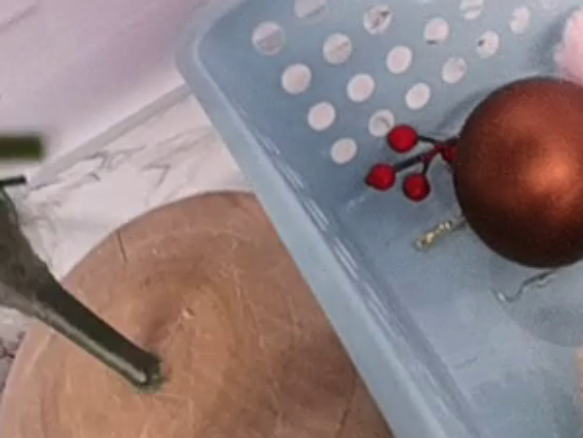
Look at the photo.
[INFO] the spot at pixel (446, 250) minus the spot at pixel (279, 415) depth: 59 millimetres
[INFO] the spot at pixel (452, 256) minus the spot at pixel (580, 349) depth: 35 millimetres
[INFO] the spot at pixel (132, 134) z distance from camera: 314 millimetres
[INFO] the spot at pixel (148, 35) depth estimate: 319 millimetres
[INFO] the spot at pixel (184, 92) camera range: 313 millimetres
